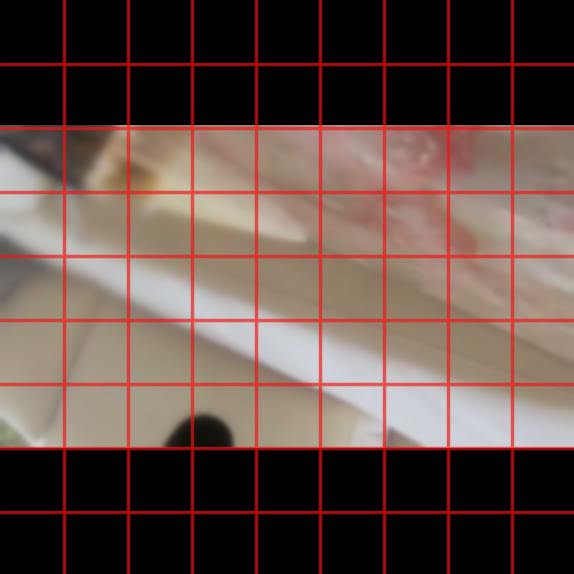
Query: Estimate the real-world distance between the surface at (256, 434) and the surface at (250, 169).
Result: 265 mm.
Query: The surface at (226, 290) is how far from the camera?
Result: 654 mm.
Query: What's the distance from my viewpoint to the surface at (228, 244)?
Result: 691 mm.
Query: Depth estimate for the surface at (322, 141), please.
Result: 364 mm.
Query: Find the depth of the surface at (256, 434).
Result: 587 mm.
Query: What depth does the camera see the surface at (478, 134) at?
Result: 257 mm.
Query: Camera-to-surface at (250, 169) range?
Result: 515 mm.
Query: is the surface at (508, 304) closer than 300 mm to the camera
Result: Nope.
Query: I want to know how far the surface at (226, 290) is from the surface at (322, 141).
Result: 317 mm.
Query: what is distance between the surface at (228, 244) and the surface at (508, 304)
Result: 340 mm.
